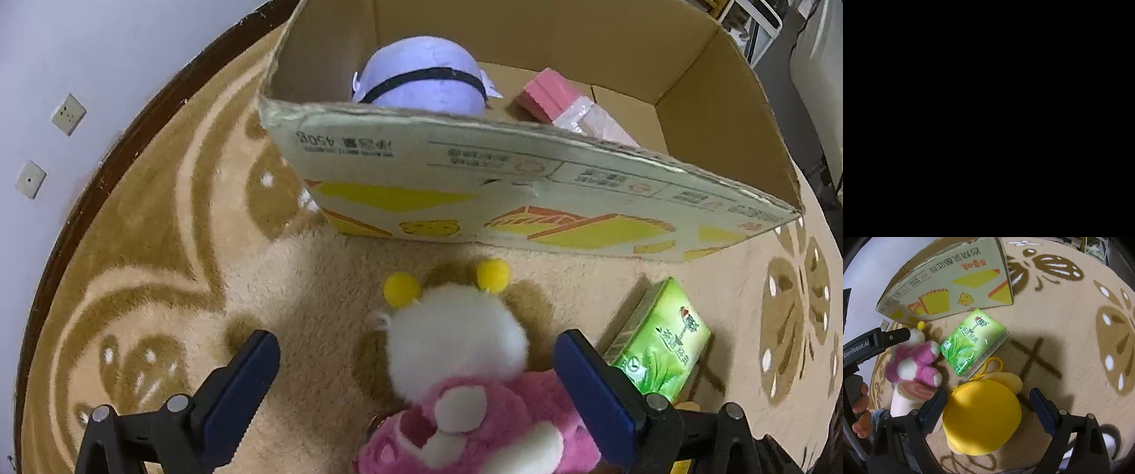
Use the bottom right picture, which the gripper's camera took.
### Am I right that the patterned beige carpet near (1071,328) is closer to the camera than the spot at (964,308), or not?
Yes.

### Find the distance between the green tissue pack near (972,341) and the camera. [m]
Approx. 0.125 m.

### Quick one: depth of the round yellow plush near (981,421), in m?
Approx. 0.091 m.

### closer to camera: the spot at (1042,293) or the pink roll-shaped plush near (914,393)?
The pink roll-shaped plush near (914,393).

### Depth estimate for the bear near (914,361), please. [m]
Approx. 0.136 m.

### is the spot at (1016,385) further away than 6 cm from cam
Yes.

